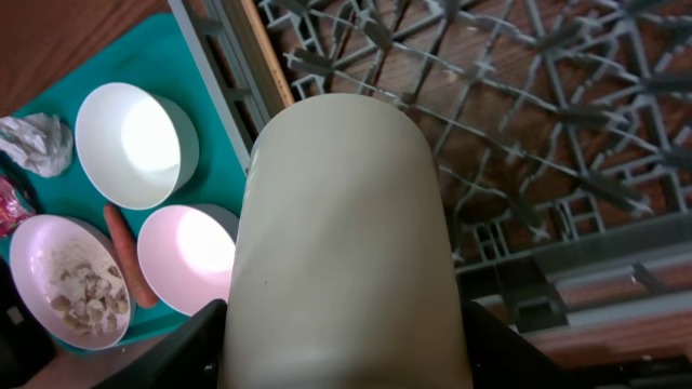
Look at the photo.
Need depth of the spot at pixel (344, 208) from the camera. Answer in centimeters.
It's about 8.0cm away.
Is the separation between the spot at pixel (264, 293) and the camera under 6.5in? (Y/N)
Y.
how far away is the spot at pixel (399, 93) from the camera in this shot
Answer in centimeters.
Close to 29.6cm.
